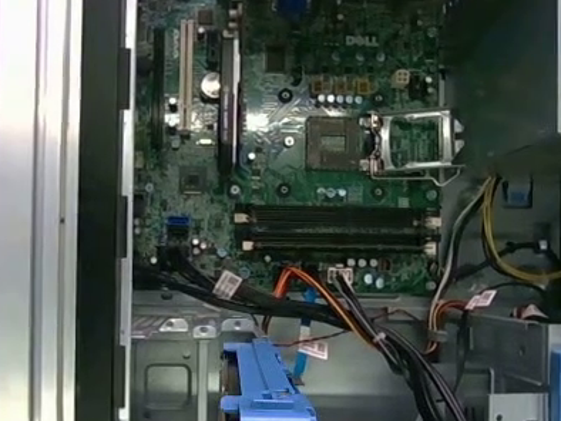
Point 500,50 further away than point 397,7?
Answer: No
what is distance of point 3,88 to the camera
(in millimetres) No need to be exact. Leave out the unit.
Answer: 448
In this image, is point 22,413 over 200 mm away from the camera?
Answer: Yes
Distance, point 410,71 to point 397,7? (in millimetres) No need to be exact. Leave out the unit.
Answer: 53
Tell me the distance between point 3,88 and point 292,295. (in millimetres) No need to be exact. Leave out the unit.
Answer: 284
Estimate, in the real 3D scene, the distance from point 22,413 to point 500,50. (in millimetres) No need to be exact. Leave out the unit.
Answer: 440
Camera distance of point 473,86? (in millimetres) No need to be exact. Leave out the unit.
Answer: 437
